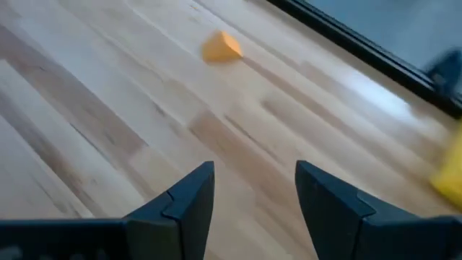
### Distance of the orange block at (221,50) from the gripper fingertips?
Looks like 260 millimetres.

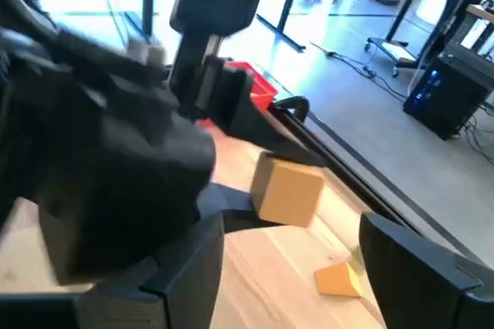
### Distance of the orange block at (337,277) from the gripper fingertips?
Looks like 309 millimetres.

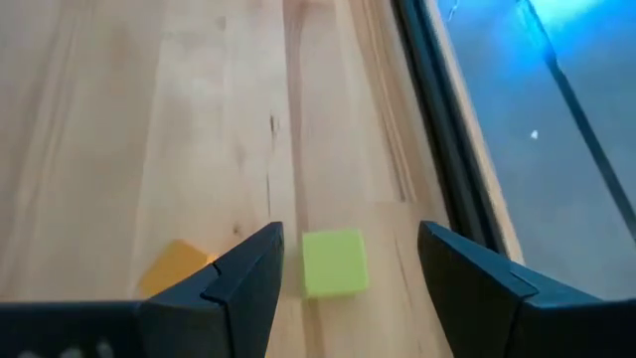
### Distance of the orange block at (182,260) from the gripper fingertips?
Looks like 95 millimetres.

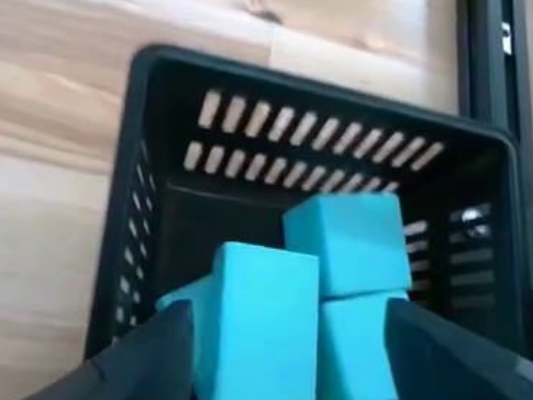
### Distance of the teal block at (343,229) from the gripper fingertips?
Looks like 43 millimetres.

